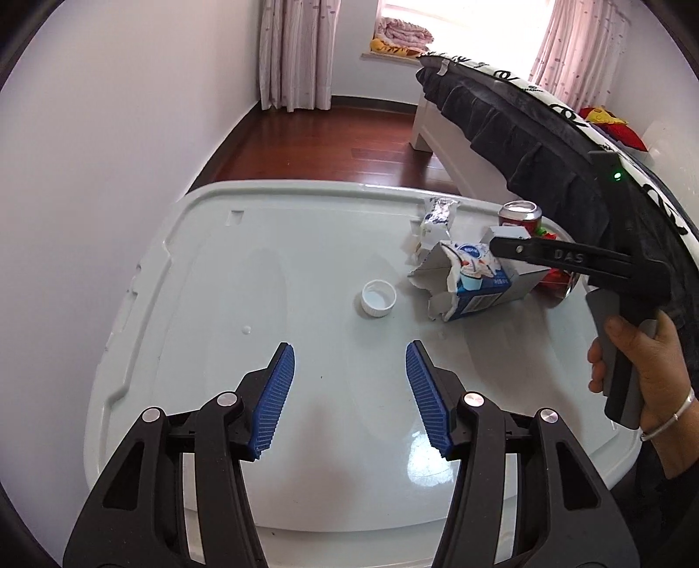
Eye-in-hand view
Locate a carton and estimate the distance from the camera (mm).

(475,284), 216 mm

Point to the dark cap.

Not in this picture

Work out how far the spot at (309,478) is from the white bottle cap at (377,296). Give it in mm.

172

How long would a straight line from the spot at (271,454) to the spot at (270,75) be? Give it in mm.

1927

Compute the depth of the dark-covered bed at (545,132) in camera coordinates. Give it in mm.

410

